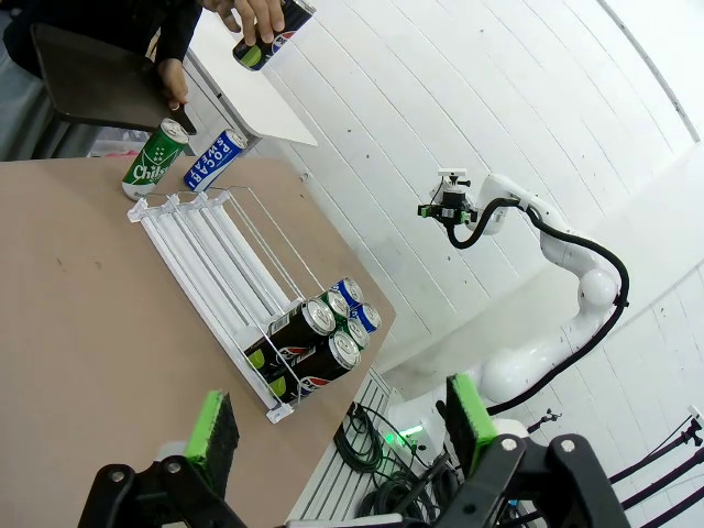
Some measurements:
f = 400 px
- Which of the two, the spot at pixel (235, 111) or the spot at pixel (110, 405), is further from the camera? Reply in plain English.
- Of the spot at pixel (235, 111) and the spot at pixel (110, 405), the more remote from the camera is the spot at pixel (235, 111).
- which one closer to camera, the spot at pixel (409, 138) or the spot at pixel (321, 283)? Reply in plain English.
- Of the spot at pixel (409, 138) and the spot at pixel (321, 283), the lower depth value goes to the spot at pixel (321, 283).
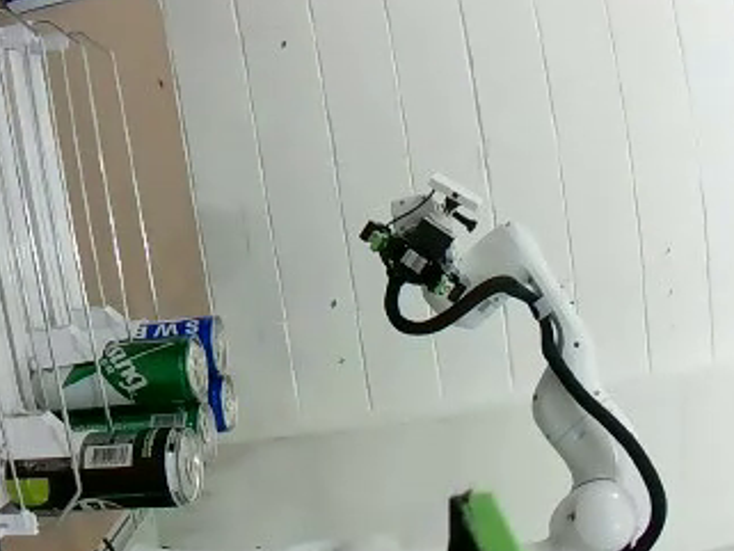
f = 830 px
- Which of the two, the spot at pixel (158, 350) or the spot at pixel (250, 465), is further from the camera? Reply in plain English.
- Of the spot at pixel (158, 350) and the spot at pixel (250, 465), the more remote from the camera is the spot at pixel (250, 465).
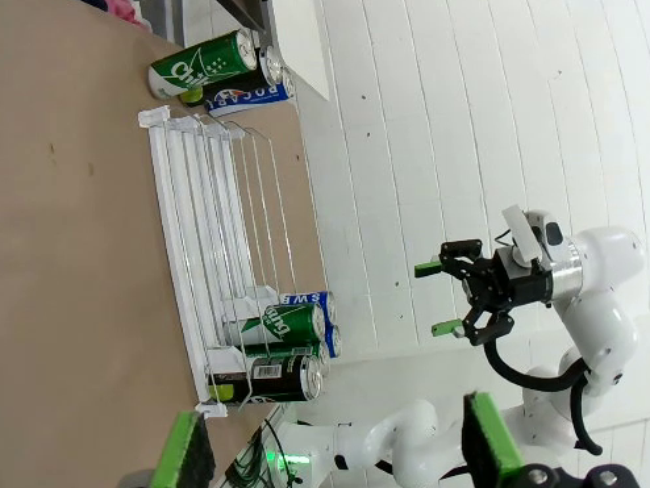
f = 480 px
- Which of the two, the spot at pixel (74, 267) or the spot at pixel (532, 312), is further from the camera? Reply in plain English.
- Of the spot at pixel (74, 267) and the spot at pixel (532, 312), the more remote from the camera is the spot at pixel (532, 312).
